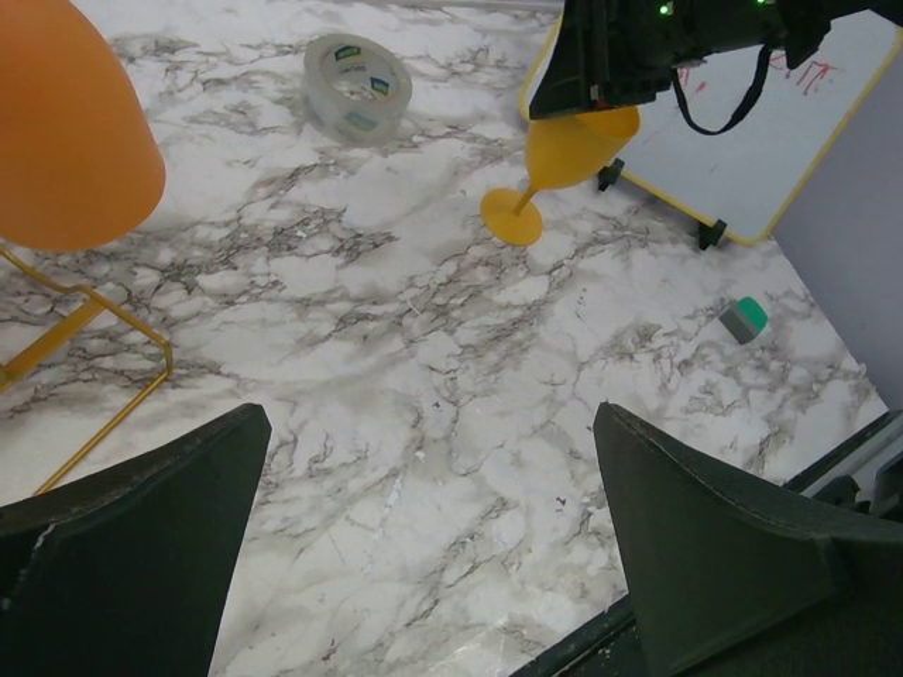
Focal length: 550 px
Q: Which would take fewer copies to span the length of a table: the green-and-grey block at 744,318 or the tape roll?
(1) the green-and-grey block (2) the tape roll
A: 2
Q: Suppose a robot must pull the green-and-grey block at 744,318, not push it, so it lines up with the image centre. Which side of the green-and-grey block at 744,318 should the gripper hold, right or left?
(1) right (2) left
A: 2
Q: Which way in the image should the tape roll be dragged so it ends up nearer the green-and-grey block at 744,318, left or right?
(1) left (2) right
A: 2
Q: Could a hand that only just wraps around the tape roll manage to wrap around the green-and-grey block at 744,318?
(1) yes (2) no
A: 1
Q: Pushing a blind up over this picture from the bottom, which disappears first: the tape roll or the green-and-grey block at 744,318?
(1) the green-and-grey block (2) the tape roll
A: 1
